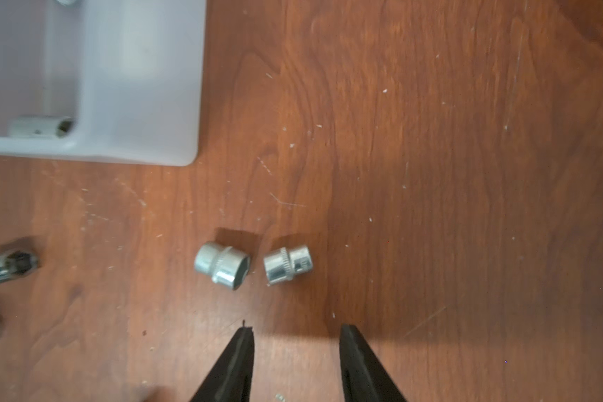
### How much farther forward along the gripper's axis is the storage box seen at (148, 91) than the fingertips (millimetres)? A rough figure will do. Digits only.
28

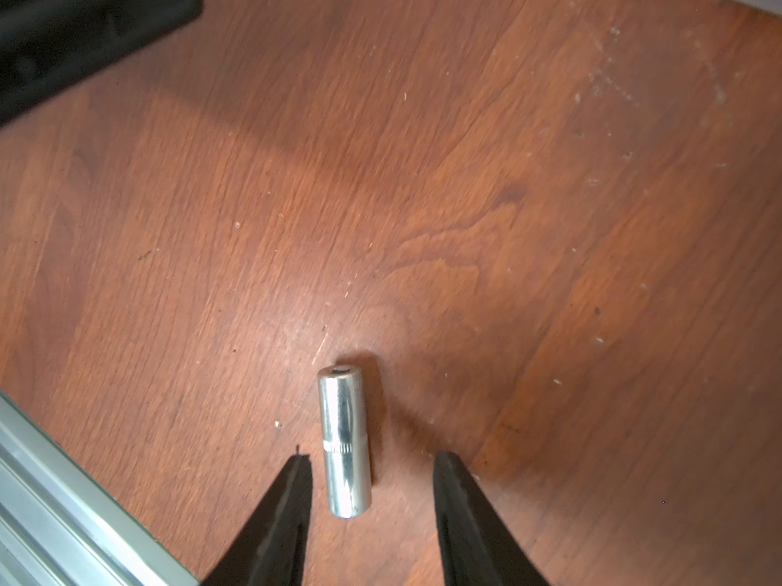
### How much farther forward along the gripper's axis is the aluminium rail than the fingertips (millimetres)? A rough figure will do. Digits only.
57

